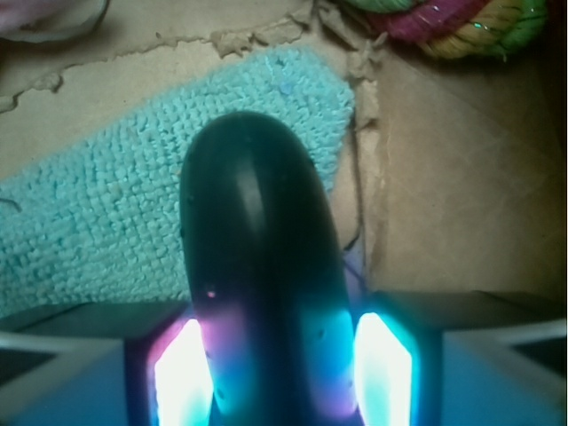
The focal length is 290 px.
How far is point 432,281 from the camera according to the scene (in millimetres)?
70

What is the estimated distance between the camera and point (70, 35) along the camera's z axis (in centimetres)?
6.8

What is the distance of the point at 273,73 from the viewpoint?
6.7cm

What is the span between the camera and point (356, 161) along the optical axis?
0.228 ft

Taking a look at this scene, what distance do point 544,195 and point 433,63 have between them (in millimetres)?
44

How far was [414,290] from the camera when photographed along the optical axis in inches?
2.76

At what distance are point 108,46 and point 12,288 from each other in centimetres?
6.6

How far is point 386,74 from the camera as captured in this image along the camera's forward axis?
2.75 inches

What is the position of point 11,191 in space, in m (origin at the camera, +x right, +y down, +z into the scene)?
(-0.065, -0.007, 0.068)

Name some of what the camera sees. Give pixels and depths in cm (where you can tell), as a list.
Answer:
- plastic pickle [258,258]: 5.2 cm
- rope [453,22]
- teal cloth [106,203]: 6.8 cm

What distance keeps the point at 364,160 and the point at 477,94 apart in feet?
0.117

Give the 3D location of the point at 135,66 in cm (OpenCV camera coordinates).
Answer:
(-3.4, -3.8, 7.1)

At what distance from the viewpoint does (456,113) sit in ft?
0.230

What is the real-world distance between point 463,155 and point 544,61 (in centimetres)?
3.6

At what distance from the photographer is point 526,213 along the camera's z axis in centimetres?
6.9
